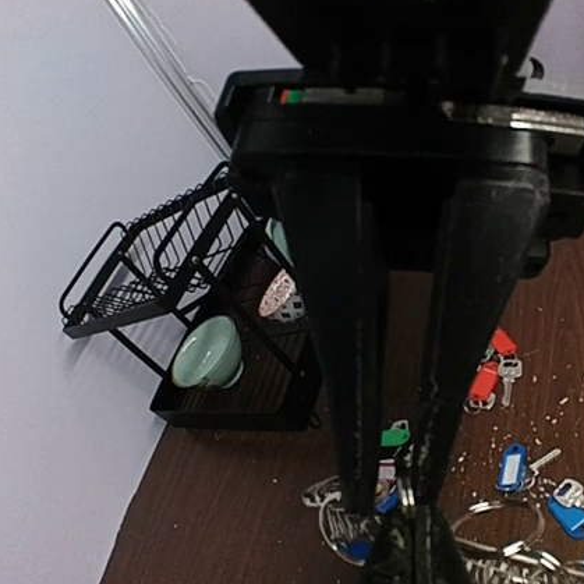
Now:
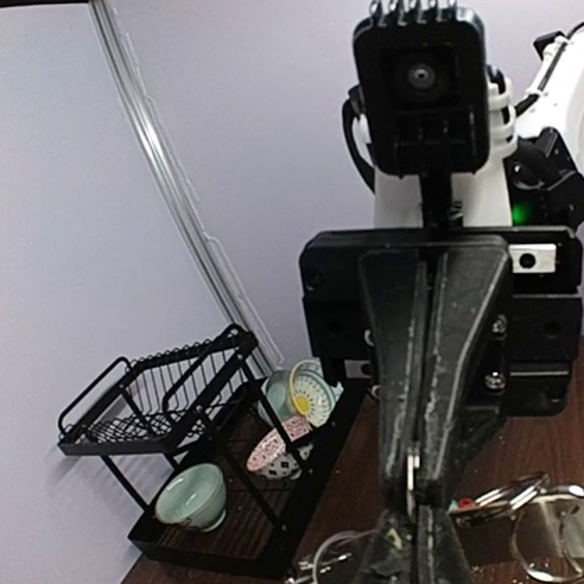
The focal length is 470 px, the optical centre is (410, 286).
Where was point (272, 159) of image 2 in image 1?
out of view
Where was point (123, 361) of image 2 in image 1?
[118, 226]
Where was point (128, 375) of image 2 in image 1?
[125, 240]
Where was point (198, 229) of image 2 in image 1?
[181, 74]
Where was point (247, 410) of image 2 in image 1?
[255, 252]
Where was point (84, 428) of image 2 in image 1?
[86, 306]
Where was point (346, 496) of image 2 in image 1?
hidden
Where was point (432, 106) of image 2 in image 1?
moved
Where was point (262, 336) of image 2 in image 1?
hidden
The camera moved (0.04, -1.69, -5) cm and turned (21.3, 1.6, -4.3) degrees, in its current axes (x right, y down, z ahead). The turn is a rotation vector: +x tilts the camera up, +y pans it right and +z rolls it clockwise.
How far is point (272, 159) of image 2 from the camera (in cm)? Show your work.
In image 1: out of view, so can't triangulate
Depth ≈ 79.8 cm
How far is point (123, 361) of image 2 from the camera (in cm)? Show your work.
In image 1: (118, 226)
Lens distortion: too large to triangulate
Depth ≈ 65.3 cm
